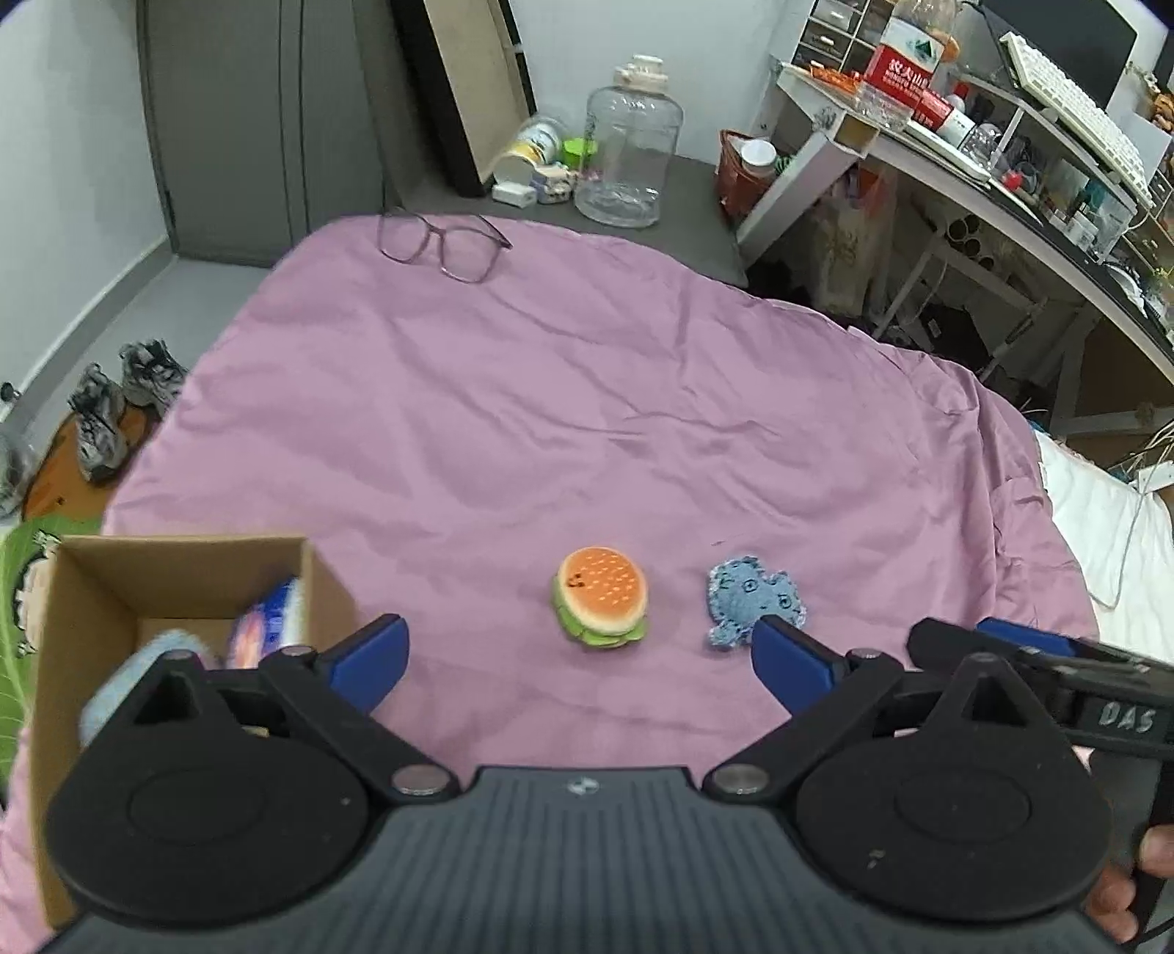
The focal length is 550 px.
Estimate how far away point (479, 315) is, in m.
0.44
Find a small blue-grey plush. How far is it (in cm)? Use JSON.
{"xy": [743, 594], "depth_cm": 31.7}
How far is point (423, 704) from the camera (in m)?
0.27
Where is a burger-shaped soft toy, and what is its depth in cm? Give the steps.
Location: (601, 591)
Opposite edges: (600, 547), (600, 648)
Size in the image = 648 - 547 = 101 px
Real size ≈ 5.9 cm
Depth = focal length · real size / size in the image = 550 · 5.9 / 101 = 32.1 cm
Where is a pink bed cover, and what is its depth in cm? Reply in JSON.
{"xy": [450, 435], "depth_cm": 37.3}
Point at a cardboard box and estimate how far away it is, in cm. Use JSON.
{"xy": [116, 591], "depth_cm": 22.1}
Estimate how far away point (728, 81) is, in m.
0.73
